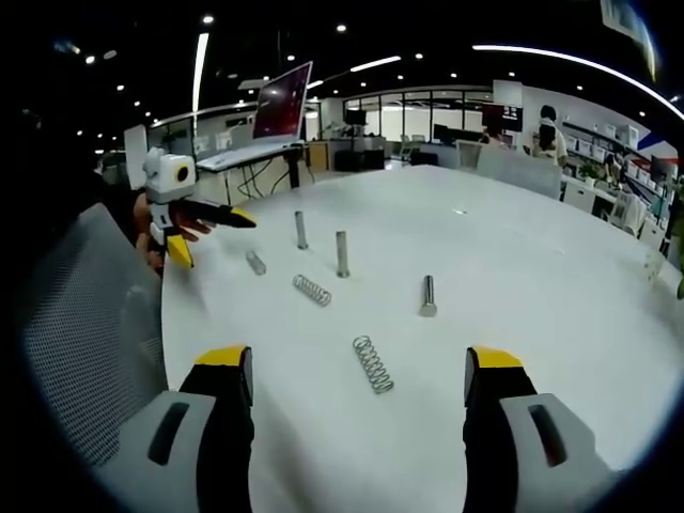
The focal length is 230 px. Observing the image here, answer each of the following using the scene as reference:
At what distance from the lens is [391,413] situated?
0.13 meters

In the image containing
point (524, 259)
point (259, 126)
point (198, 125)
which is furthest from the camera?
point (198, 125)

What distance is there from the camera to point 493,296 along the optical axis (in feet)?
0.75

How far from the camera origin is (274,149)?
51.0 centimetres

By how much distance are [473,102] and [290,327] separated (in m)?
5.45

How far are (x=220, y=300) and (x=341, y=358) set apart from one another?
0.17m

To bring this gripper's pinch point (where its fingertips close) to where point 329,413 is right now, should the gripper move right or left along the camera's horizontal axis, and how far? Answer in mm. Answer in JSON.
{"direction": "left", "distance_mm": 19}

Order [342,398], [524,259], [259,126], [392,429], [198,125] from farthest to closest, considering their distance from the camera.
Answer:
[198,125]
[259,126]
[524,259]
[342,398]
[392,429]

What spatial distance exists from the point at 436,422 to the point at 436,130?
5.11m

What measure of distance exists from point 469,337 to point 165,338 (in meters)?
0.33

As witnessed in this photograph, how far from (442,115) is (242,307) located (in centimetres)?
561.7

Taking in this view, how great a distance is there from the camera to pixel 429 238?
36.5 cm

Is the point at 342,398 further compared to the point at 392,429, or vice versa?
the point at 342,398

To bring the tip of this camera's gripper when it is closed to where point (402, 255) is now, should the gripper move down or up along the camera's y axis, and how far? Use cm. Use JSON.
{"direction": "up", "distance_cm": 5.6}

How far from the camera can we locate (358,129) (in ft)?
16.00

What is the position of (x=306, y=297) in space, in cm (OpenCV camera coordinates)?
(-5.0, 5.1, 24.8)

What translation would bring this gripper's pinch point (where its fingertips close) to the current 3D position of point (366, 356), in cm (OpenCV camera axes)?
(0.9, 2.6, 5.2)

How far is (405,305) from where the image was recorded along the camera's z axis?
231 mm

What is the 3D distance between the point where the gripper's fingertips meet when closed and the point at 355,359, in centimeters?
5.7

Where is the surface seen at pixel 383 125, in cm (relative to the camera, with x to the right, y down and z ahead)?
(82.1, -324.7, 513.9)

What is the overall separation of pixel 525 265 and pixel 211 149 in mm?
5910

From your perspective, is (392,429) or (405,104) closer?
(392,429)

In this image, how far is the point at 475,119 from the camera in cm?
372.1

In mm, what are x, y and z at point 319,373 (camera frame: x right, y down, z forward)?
(-26, 98, 163)

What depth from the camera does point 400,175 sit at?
2.785 feet

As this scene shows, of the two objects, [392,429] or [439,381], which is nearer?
[392,429]

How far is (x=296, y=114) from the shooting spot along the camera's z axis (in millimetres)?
522
